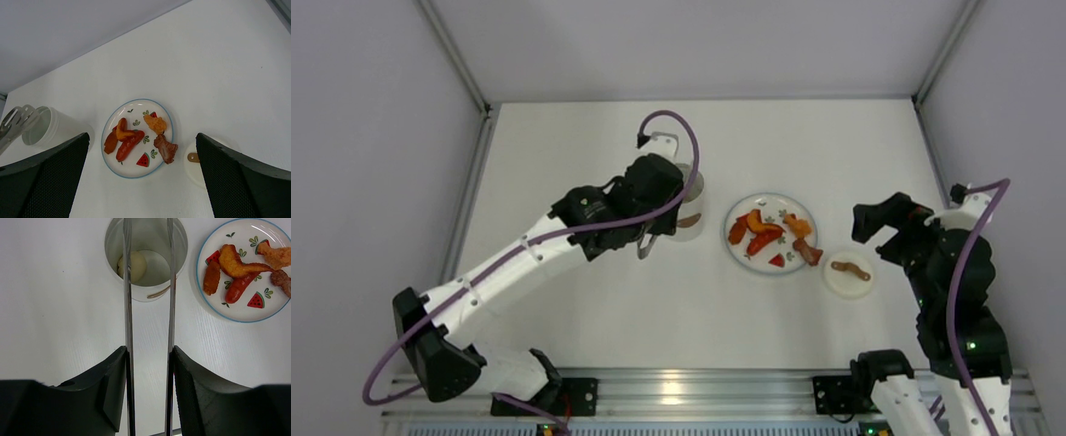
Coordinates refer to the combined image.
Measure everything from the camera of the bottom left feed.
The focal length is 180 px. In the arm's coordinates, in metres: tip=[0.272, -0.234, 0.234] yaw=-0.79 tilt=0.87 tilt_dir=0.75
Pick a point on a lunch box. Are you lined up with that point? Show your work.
Lunch box: pixel (180, 245)
Going straight down, the gripper lands at: (145, 336)
Offset right in the picture ~ 0.043 m
Offset up in the picture ~ 0.123 m
Picture right, in the arm's axes = (cos(yaw), sin(yaw)) = (cos(-0.79), sin(-0.79)) = (0.704, -0.710)
Picture up, in the arm's axes = (-sin(yaw), cos(yaw)) = (0.710, 0.704)
Move = offset right * picture right + offset up * picture up = 0.043 * (0.704, -0.710) + 0.123 * (0.710, 0.704) = (0.118, 0.056) m
New position = tip + move = (0.272, -0.234) + (0.118, 0.056) = (0.390, -0.178) m
Length of the move = sqrt(0.118**2 + 0.056**2) = 0.131 m
Lined up (within 0.02 m)? 0.131 >= 0.02, so no
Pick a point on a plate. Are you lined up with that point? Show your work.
Plate: pixel (215, 305)
Going straight down, the gripper lands at: (145, 336)
Offset right in the picture ~ 0.139 m
Offset up in the picture ~ 0.062 m
Picture right, in the arm's axes = (cos(yaw), sin(yaw)) = (cos(-0.79), sin(-0.79)) = (0.704, -0.710)
Picture up, in the arm's axes = (-sin(yaw), cos(yaw)) = (0.710, 0.704)
Move = offset right * picture right + offset up * picture up = 0.139 * (0.704, -0.710) + 0.062 * (0.710, 0.704) = (0.142, -0.055) m
New position = tip + move = (0.272, -0.234) + (0.142, -0.055) = (0.414, -0.289) m
Length of the move = sqrt(0.142**2 + (-0.055)**2) = 0.152 m
Lined up (within 0.02 m)? 0.152 >= 0.02, so no
